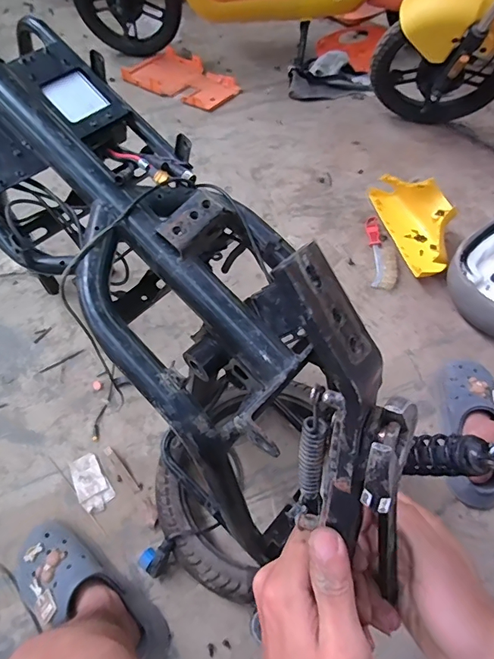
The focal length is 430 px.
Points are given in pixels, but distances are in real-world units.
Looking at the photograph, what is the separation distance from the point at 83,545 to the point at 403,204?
1.042 m

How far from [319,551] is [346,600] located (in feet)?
0.087

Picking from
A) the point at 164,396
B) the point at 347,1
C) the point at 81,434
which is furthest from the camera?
the point at 347,1

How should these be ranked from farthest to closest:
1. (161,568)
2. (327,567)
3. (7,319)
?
(7,319)
(161,568)
(327,567)

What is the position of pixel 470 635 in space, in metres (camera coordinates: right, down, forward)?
(0.132, 0.180, 0.252)

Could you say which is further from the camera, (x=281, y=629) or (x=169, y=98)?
(x=169, y=98)

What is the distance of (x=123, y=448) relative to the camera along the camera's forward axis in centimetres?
79.2

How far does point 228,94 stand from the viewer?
1470mm

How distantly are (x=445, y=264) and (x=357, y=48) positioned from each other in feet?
3.787

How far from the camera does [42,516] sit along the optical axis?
2.404 ft

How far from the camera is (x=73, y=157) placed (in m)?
0.423

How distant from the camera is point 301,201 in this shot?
47.42 inches

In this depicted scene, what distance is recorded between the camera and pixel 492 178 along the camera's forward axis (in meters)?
1.197

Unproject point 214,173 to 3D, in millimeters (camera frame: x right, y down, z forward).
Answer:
(-92, -438, 1198)

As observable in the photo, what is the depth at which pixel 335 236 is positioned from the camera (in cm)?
105.5

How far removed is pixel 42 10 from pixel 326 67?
1.313m

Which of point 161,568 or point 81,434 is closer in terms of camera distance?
point 161,568

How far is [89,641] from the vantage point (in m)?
0.295

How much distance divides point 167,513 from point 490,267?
2.713 feet

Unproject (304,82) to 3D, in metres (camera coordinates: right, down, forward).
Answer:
(0.193, -0.833, 1.444)

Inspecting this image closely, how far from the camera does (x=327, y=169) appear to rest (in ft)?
4.052

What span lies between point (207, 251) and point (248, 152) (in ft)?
2.932

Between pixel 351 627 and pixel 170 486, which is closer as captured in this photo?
pixel 351 627
